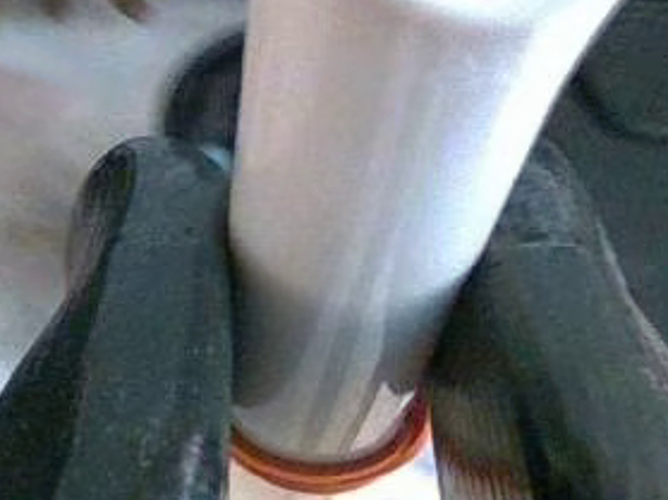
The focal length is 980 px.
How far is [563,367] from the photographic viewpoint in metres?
0.07

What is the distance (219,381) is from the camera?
66mm

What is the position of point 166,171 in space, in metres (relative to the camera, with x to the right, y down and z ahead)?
(-0.015, -0.007, 0.083)

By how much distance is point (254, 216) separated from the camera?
0.246 feet

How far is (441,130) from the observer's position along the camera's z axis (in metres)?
0.06

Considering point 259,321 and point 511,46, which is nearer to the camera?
point 511,46

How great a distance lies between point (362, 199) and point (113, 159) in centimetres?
3.2

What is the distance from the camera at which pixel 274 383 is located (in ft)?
0.29

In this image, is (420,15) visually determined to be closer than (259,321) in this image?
Yes

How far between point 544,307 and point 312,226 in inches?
0.69

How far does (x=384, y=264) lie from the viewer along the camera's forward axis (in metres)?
0.07

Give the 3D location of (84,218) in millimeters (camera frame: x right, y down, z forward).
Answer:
(-23, -3, 86)

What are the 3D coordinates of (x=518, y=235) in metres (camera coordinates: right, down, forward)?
(0.015, -0.001, 0.078)

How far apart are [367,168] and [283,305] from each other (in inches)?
0.72

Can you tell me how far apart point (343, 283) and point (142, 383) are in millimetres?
19

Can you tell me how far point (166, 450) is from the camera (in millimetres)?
60

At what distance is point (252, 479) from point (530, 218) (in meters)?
0.04

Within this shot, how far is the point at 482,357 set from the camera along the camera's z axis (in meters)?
0.07

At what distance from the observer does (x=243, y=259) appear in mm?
80

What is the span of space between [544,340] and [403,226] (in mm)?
13
